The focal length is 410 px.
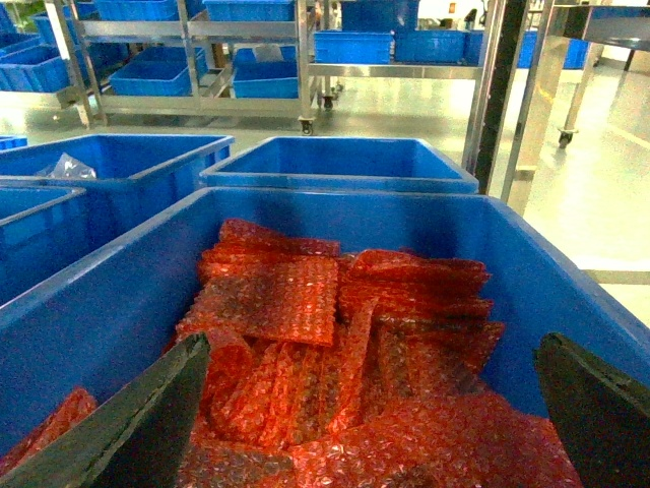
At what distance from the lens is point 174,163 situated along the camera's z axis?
0.644 metres

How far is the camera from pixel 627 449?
0.074 metres

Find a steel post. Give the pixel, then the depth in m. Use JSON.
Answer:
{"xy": [498, 92], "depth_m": 0.675}

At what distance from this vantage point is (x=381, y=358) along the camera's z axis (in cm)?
34.1

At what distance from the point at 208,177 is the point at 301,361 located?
0.964 feet

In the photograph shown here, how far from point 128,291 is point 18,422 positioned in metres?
0.114

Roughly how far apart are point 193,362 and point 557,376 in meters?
0.082

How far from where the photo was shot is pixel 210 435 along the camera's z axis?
0.792 ft

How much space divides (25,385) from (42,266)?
0.841 feet

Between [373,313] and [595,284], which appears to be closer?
[595,284]

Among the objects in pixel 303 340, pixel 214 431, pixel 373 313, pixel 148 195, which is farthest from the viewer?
pixel 148 195

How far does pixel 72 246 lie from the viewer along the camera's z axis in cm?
47.3

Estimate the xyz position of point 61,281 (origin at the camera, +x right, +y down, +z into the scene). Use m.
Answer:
(-0.168, 0.018, 0.252)

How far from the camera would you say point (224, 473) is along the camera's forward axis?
211 mm

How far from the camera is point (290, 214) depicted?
48.7cm

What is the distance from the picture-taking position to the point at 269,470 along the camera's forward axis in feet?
0.716

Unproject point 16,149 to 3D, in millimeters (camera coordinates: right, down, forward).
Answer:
(-571, -187, 737)

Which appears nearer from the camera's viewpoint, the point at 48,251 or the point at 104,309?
the point at 104,309
